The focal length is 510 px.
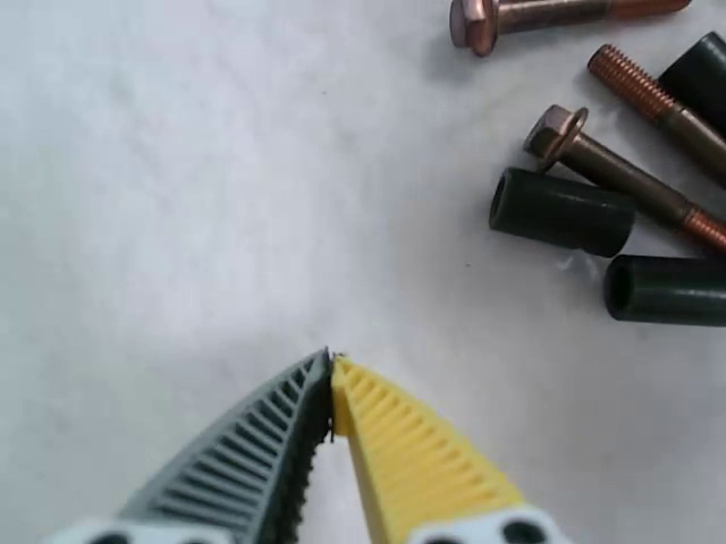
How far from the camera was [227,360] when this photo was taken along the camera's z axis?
0.144 m

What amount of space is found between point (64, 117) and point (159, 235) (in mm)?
52

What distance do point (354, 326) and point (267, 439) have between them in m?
0.053

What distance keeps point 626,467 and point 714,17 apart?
0.142m

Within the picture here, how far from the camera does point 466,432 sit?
138mm

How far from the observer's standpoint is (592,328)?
0.468ft

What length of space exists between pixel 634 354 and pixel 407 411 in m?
0.074

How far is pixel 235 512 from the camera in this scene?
8.2 centimetres

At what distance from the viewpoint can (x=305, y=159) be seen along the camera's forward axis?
0.156 metres

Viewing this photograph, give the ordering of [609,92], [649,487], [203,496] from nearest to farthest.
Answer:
[203,496], [649,487], [609,92]

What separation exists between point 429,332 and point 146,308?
3.21 inches

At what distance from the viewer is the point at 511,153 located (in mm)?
154

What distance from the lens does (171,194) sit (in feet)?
0.510

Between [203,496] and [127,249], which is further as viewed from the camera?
[127,249]

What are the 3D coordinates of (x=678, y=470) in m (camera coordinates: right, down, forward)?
(0.082, 0.052, 0.134)

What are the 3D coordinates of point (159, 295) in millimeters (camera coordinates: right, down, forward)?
(-60, 7, 149)

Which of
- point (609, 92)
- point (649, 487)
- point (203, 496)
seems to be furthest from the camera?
point (609, 92)

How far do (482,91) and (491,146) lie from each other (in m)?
0.019

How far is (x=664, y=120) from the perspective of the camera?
0.147 meters

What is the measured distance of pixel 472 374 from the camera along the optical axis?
14.1 centimetres

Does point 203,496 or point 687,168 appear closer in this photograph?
point 203,496

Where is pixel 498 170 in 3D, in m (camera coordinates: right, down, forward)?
(0.040, -0.030, 0.153)
